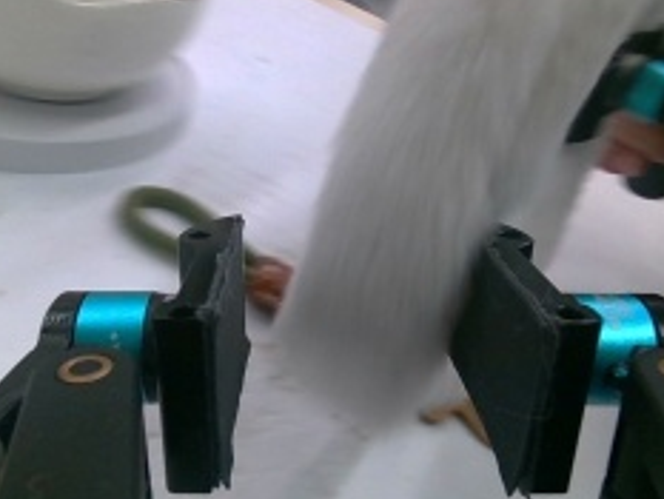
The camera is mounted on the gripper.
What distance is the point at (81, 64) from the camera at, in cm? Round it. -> About 24 cm
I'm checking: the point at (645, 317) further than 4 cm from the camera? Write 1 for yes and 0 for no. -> 1
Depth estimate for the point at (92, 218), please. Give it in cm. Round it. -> About 24 cm
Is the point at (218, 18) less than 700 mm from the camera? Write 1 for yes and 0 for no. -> 1
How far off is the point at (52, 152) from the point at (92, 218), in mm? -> About 35 mm
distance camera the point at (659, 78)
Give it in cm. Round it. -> About 17 cm
